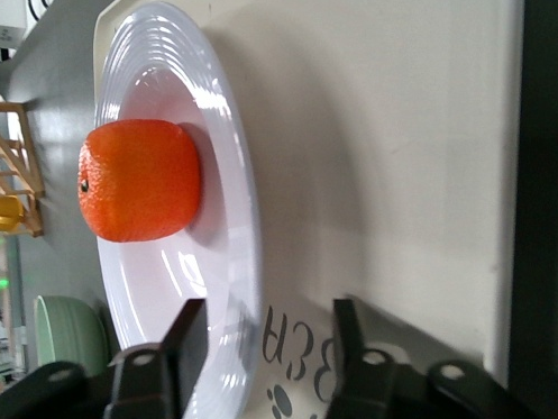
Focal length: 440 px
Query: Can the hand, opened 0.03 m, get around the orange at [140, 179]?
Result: No
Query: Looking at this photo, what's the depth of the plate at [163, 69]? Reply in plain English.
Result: Maybe 0.231 m.
